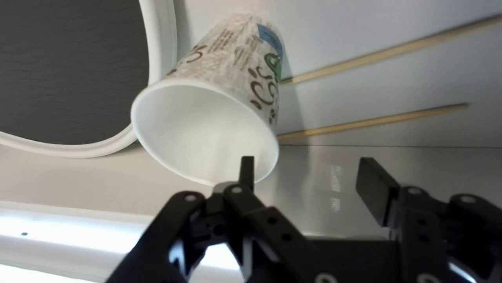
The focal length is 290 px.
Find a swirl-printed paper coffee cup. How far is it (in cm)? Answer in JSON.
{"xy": [204, 112], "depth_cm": 20.2}
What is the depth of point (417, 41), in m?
0.212
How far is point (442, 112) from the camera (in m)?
0.249
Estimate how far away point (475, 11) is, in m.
0.190
